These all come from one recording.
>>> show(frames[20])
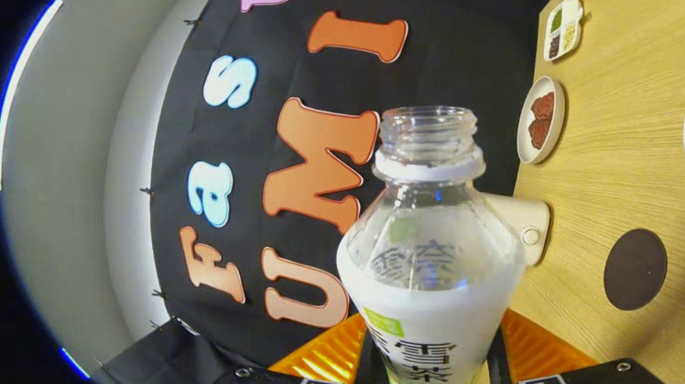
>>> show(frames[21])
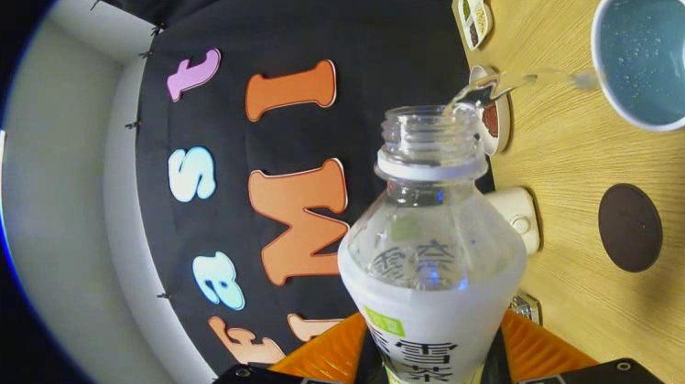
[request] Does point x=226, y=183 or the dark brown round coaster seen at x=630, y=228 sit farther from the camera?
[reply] Of the pair point x=226, y=183 and the dark brown round coaster seen at x=630, y=228, the one farther out is point x=226, y=183.
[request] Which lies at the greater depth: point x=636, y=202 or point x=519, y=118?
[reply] Ranking point x=636, y=202 and point x=519, y=118 by depth, the farther comes out as point x=519, y=118.
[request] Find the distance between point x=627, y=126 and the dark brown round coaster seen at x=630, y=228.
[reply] In the real scene, point x=627, y=126 and the dark brown round coaster seen at x=630, y=228 are separated by 12.2 cm, point to point.
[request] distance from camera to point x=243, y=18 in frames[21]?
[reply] The distance between the lens and point x=243, y=18 in frames[21] is 96.7 cm.
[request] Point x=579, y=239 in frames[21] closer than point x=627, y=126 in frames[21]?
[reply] No.
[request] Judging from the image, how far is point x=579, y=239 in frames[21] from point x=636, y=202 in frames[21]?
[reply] The 3D distance between point x=579, y=239 in frames[21] and point x=636, y=202 in frames[21] comes to 13.5 cm.
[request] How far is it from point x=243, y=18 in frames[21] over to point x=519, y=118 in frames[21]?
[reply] Going straight from point x=243, y=18 in frames[21] to point x=519, y=118 in frames[21] covers 111.1 cm.
